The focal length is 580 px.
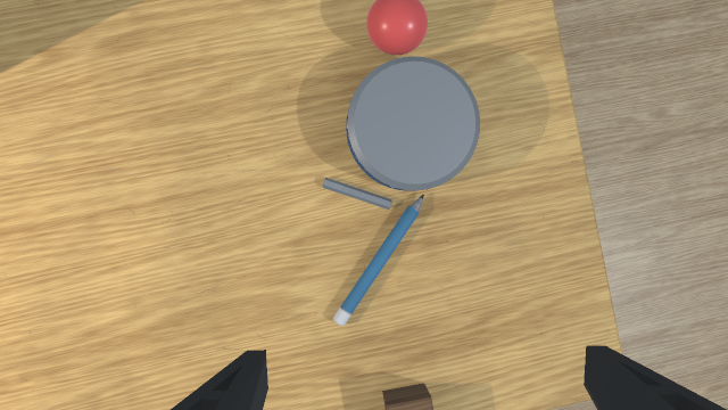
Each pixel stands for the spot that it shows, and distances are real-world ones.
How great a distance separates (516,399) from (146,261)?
273 mm

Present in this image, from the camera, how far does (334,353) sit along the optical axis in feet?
1.30

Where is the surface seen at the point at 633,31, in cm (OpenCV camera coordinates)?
(63.5, -40.9, 135.9)

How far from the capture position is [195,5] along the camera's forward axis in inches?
15.18

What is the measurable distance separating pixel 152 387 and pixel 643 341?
1.29 meters

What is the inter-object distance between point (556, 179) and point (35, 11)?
1.209ft

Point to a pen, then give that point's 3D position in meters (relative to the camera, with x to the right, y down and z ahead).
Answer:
(378, 262), at (0.010, 0.039, 0.388)

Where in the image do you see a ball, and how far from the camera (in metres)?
[397, 25], 0.356 metres

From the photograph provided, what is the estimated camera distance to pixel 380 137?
0.36 meters

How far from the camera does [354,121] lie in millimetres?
359

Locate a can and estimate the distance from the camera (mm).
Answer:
(413, 123), 361 mm

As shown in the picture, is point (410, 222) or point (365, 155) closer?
point (365, 155)

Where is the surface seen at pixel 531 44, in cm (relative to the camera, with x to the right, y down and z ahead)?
(11.7, -11.1, 40.1)

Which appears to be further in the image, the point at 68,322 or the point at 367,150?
the point at 68,322

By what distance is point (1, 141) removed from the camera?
37.9 centimetres

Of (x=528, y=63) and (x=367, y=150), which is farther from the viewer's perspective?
(x=528, y=63)

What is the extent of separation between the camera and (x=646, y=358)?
1.38 m

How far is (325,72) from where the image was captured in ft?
1.29

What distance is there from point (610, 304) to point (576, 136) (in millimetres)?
122

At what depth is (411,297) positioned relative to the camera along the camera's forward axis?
15.71 inches
